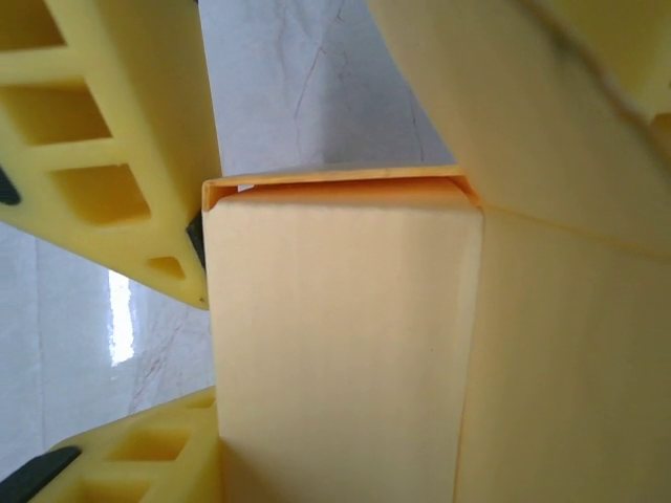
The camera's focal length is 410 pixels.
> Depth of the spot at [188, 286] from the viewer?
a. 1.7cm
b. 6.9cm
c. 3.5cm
b
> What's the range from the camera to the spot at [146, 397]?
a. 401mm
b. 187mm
b
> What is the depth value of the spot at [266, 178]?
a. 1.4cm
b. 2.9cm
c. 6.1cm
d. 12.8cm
c
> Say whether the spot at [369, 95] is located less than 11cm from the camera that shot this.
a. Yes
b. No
b
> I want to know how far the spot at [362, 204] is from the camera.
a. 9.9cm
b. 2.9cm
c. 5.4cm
c
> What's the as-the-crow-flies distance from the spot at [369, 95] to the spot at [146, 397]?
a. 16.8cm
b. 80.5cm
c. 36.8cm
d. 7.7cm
a
